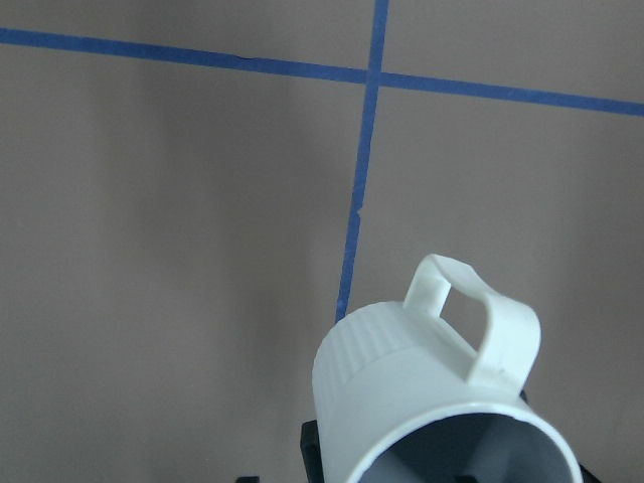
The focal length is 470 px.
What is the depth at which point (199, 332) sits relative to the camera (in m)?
0.393

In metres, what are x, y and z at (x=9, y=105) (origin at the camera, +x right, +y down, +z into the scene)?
(-0.221, -0.098, 0.329)

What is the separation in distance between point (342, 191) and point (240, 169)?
3.18 inches

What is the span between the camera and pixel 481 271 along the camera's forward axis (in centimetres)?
40.3

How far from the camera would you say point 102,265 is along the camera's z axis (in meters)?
0.368

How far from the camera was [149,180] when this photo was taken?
0.353m

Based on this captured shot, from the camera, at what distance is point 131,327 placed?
386mm

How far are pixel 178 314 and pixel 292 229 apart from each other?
0.387 ft

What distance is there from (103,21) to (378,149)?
214mm

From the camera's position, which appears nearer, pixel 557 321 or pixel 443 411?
pixel 443 411

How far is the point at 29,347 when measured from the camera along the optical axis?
382 millimetres

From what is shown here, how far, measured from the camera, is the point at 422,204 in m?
0.381

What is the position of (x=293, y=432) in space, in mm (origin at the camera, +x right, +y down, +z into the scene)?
(-27, 173, 430)

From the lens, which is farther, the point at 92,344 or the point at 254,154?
the point at 92,344

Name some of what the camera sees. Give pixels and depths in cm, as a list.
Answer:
- cup (401, 371): 15.7 cm

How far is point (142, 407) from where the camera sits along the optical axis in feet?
1.339

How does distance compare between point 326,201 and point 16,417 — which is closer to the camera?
point 326,201

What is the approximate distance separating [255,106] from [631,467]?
523 millimetres
